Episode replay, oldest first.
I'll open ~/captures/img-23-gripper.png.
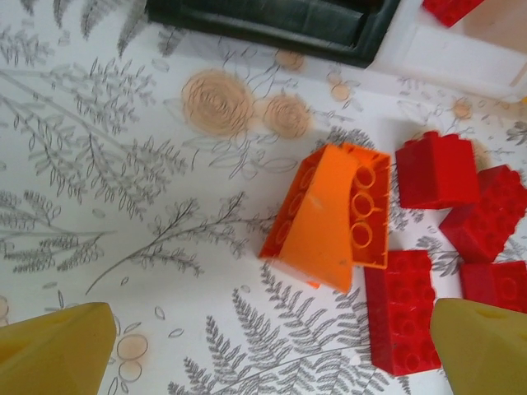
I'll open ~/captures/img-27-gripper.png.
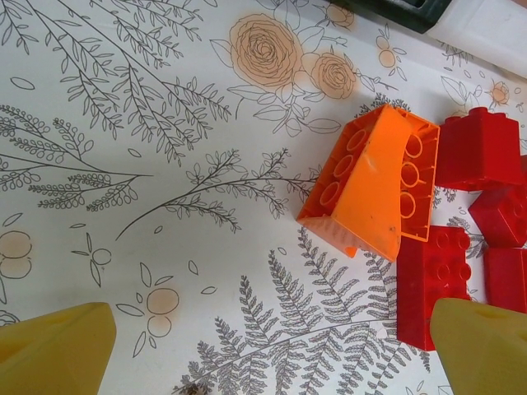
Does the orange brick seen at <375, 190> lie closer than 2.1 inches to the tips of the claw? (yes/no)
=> no
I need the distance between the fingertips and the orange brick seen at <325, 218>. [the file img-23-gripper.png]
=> 2.6 inches
